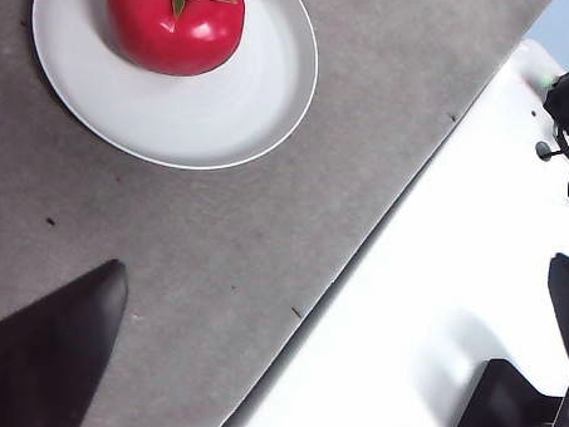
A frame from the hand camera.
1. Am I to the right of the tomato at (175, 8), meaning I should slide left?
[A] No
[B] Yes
B
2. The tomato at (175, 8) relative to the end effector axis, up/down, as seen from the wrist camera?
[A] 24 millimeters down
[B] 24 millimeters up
B
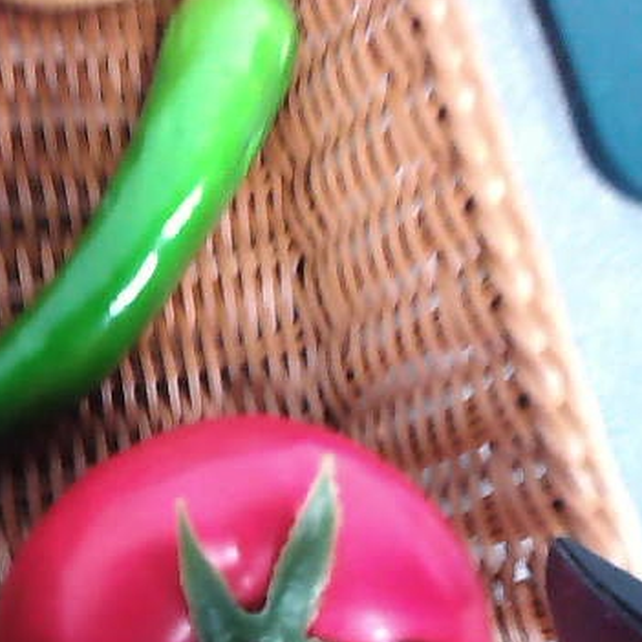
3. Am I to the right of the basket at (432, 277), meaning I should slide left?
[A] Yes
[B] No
B
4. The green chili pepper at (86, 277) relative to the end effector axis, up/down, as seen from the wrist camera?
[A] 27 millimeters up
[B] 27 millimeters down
A
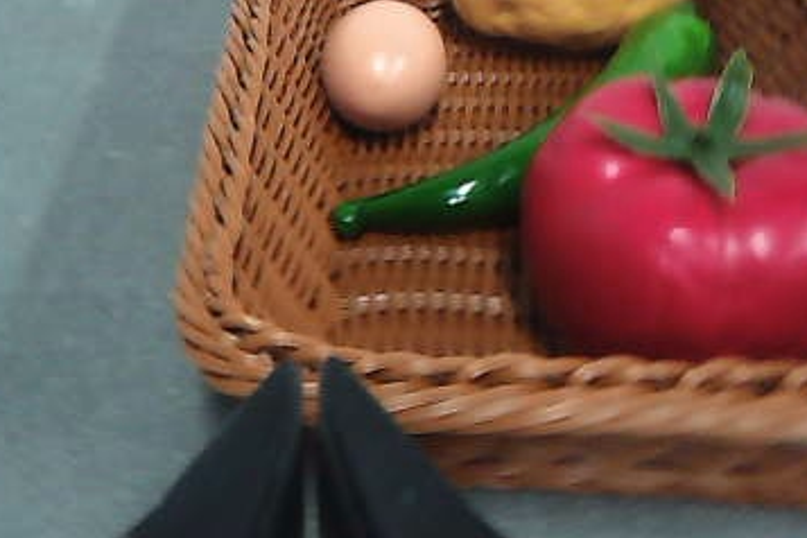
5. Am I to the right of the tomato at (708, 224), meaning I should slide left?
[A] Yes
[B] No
B
